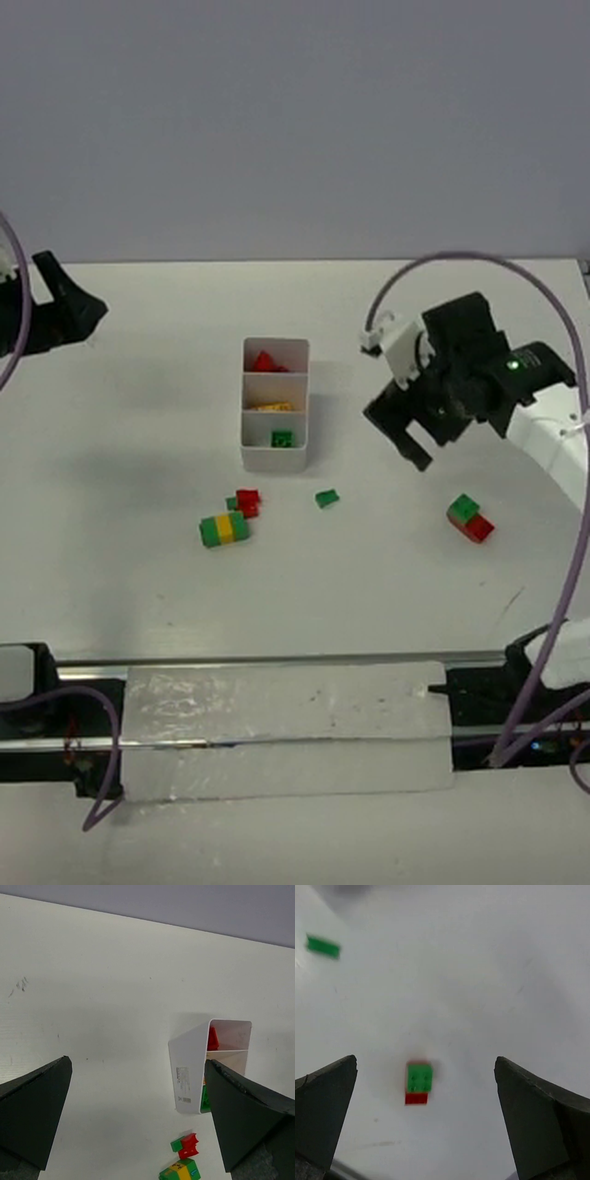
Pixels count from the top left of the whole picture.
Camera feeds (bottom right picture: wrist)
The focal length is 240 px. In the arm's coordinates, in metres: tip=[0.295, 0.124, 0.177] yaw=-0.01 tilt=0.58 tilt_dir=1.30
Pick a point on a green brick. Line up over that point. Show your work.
Green brick: pixel (323, 946)
Where the gripper would land: (408, 1005)
Gap right in the picture ≈ -0.092 m
Gap up in the picture ≈ 0.071 m
Picture right, in the arm's axes = (cos(yaw), sin(yaw)) = (cos(-0.01), sin(-0.01)) = (1.000, -0.010)
Picture up, in the arm's axes = (-sin(yaw), cos(yaw)) = (0.010, 1.000)
Move = gap right × picture right + gap up × picture up = -0.092 × (1.000, -0.010) + 0.071 × (0.010, 1.000) = (-0.091, 0.072) m
Goal = tip + move = (0.295, 0.124) + (-0.091, 0.072) = (0.204, 0.196) m
Length of the move = √((-0.091)² + 0.072²) = 0.116 m
Lined up before moving (within 0.02 m)? 0.116 ≥ 0.02, so no
